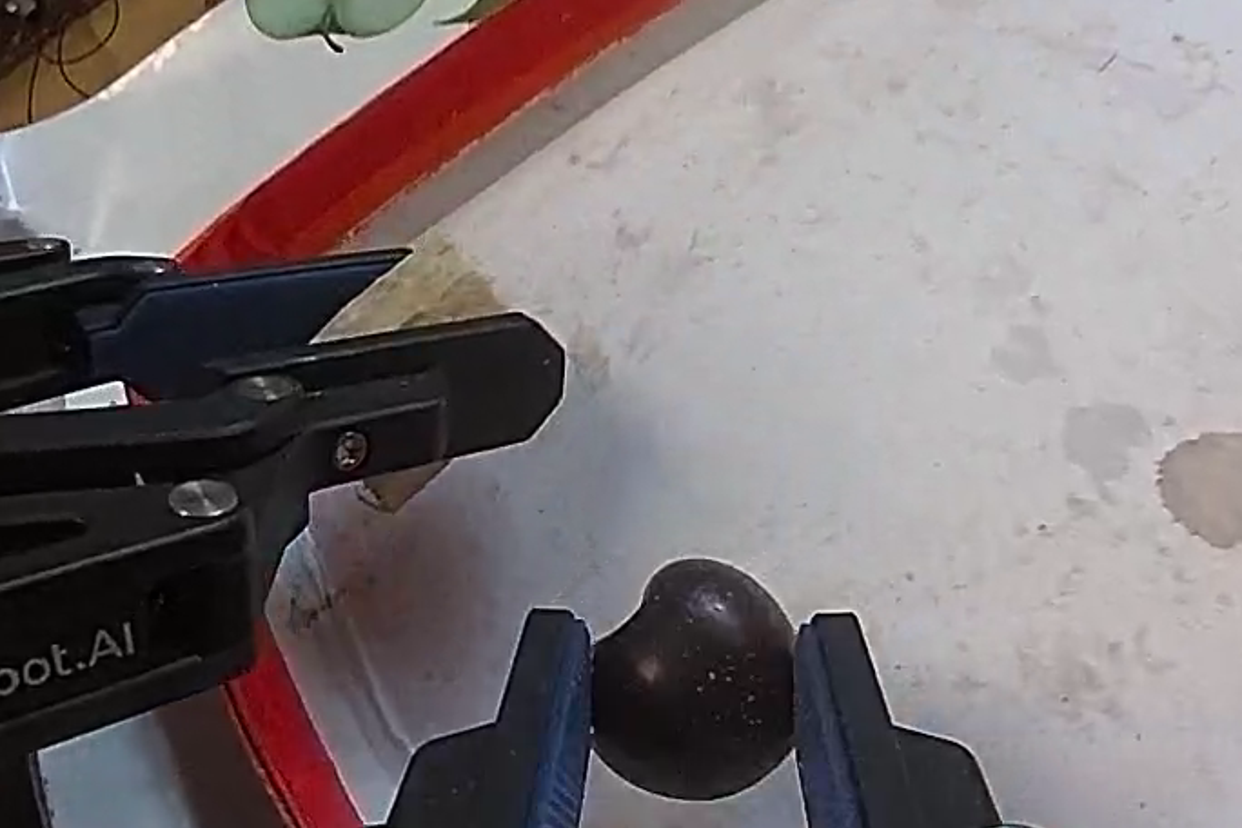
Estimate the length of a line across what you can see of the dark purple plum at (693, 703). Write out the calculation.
Physical size: about 2.8 cm
Endpoints: (693, 560), (693, 801)
Size in the image = 801 - 560 = 241 px
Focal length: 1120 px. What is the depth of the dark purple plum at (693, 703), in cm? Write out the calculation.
Depth = focal length * physical size / size in the image = 1120 * 2.8 / 241 = 13.0 cm
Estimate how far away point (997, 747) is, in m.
0.142
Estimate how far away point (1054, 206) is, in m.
0.193
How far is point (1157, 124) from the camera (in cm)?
19.7
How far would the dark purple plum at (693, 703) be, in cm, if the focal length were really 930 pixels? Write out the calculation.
Depth = focal length * physical size / size in the image = 930 * 2.8 / 241 = 10.8 cm
